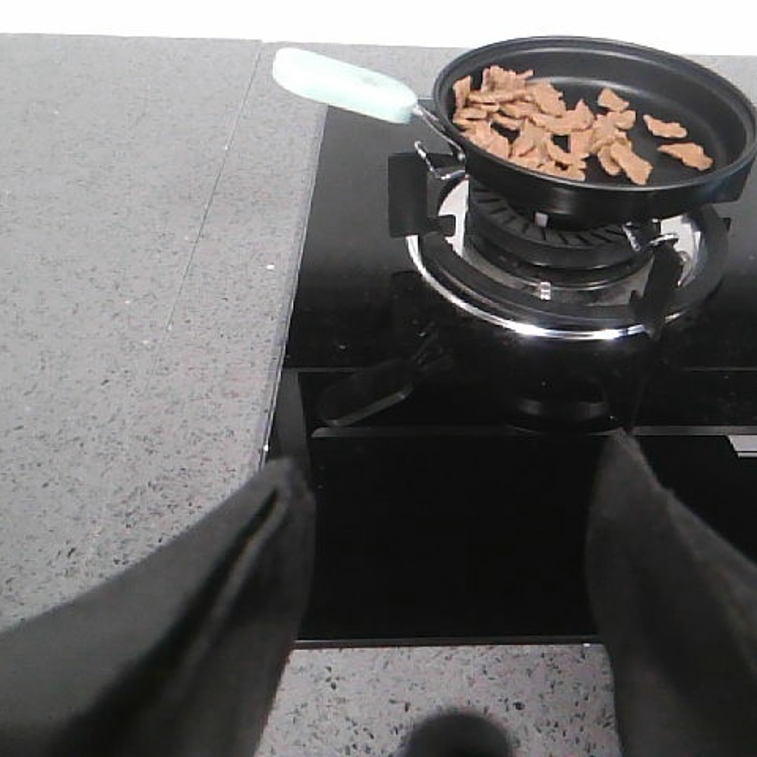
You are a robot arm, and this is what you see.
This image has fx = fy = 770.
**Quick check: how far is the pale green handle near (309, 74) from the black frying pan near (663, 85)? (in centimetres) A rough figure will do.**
21

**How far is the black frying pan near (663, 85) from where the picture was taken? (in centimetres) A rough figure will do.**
44

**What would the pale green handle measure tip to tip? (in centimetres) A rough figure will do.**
6

